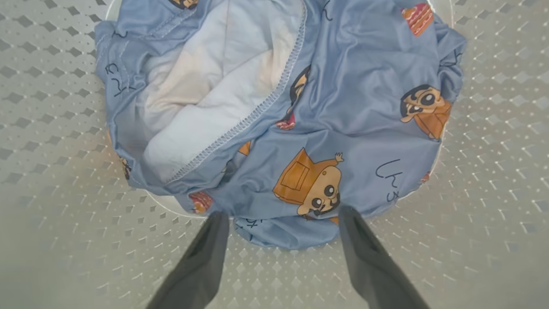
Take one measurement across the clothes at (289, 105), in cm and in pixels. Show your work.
True size ≈ 21.9 cm
Edge pixels: (105, 105), (452, 105)
Size in the image = 452 − 105 = 347 px
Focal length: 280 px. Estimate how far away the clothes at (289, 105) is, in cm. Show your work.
Depth = focal length × true size ÷ size in the image = 280 × 21.9 ÷ 347 = 17.7 cm
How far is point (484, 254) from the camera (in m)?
0.152
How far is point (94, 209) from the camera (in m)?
0.176
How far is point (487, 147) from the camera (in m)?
0.172
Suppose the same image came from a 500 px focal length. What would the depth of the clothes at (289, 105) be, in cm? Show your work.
Depth = focal length × true size ÷ size in the image = 500 × 21.9 ÷ 347 = 31.6 cm
